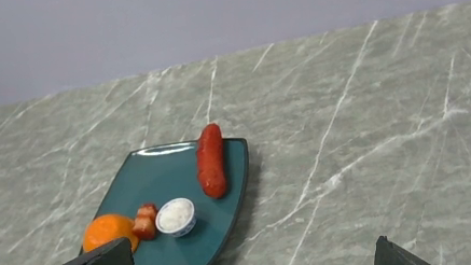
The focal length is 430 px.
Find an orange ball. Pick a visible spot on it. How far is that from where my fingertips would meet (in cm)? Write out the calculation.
Where the fingertips would meet: at (250, 249), depth ≈ 14.9 cm
Orange ball: at (108, 226), depth ≈ 44.6 cm
Ahead = object depth - fingertip depth = 44.6 - 14.9 = 29.7 cm
Right of the fingertips ≈ -16.0 cm
Down from the fingertips ≈ 1.3 cm
Straight-line distance = sqrt(ahead^2 + right^2 + down^2) = sqrt(29.7^2 + (-16.0)^2 + 1.3^2) = 33.8 cm
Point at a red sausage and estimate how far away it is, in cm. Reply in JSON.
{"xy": [210, 144], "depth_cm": 46.7}
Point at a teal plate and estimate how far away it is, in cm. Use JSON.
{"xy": [157, 175], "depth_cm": 51.0}
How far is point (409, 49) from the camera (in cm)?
51.2
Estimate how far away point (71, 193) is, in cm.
57.3
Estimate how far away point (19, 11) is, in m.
0.662
